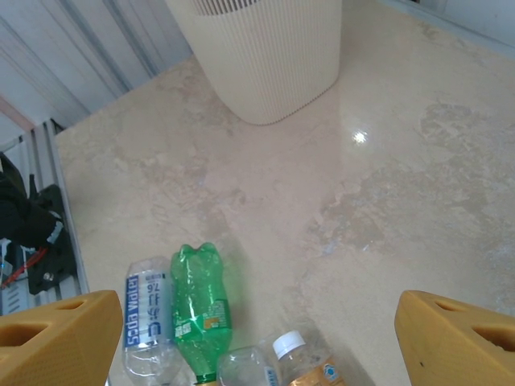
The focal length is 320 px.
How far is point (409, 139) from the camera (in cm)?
44.3
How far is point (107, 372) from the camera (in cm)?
8.9
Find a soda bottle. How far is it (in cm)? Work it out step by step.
Position in the image: (242, 367)
Edges: (218, 366), (272, 366)
Apparent size = 272 - 218 = 54 px
Physical size ≈ 5.2 cm
Distance = focal length · physical size / apparent size = 320 · 5.2 / 54 = 30.8 cm
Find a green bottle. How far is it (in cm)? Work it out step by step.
Position in the image: (201, 305)
Edges: (173, 316), (229, 312)
Apparent size = √((229 - 173)² + (316 - 312)²) = 56 px
Physical size ≈ 5.9 cm
Distance = focal length · physical size / apparent size = 320 · 5.9 / 56 = 33.7 cm
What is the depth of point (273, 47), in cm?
40.3
